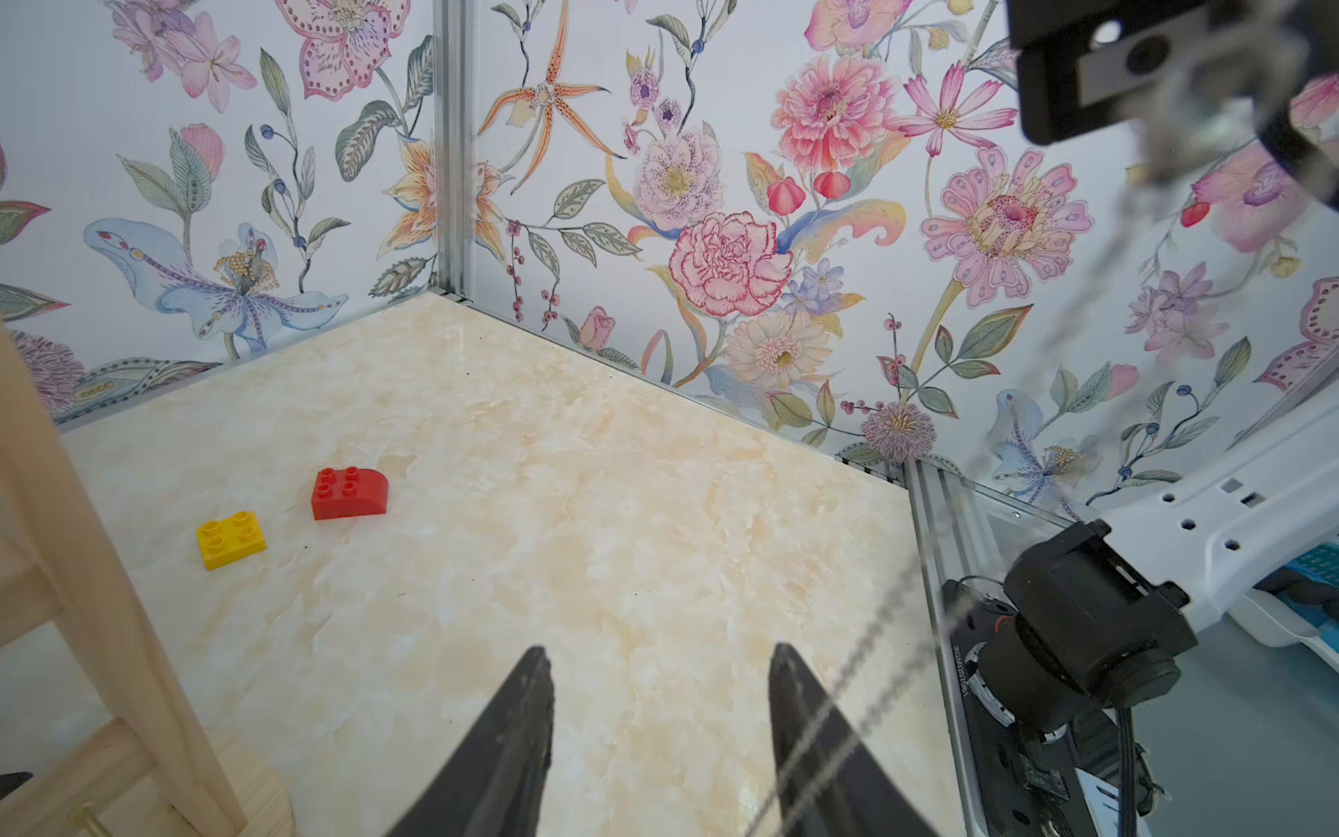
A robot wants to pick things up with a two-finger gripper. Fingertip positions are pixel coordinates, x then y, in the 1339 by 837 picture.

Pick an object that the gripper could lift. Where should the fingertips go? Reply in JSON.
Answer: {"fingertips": [[302, 499], [401, 491]]}

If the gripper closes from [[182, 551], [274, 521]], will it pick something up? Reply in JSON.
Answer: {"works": true}

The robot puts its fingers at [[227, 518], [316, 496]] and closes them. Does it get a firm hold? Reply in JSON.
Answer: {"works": false, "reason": "slips"}

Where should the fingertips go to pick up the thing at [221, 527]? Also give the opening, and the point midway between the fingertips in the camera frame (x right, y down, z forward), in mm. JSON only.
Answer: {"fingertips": [[180, 559], [280, 525]], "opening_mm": 53, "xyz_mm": [-300, 88, 327]}

